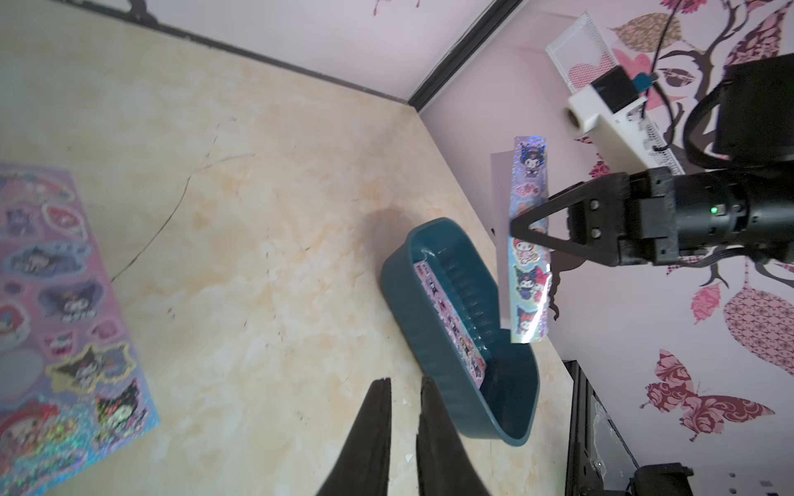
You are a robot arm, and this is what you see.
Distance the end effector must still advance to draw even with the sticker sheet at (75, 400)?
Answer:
3.1 centimeters
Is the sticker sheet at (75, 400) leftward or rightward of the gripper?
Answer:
left
